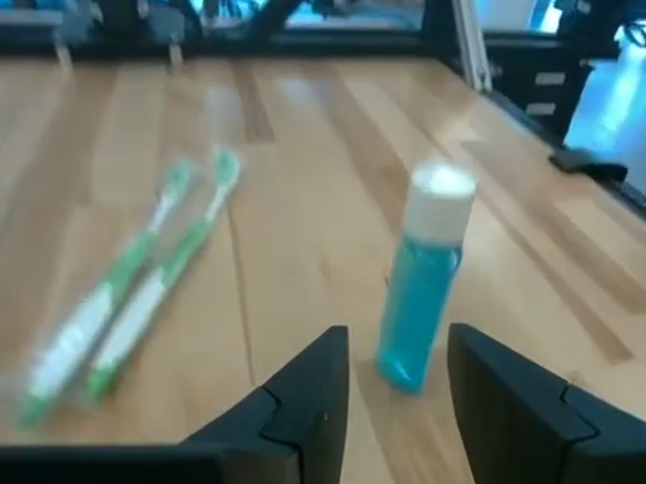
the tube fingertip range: 6cm
